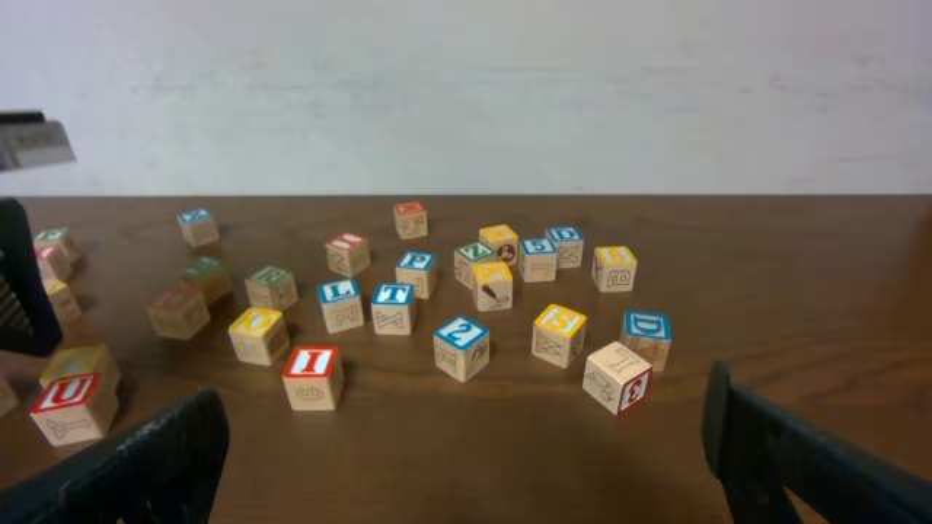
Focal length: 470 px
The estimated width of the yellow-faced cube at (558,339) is 4.0 centimeters.
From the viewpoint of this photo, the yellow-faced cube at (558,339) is 33.8 centimeters away.
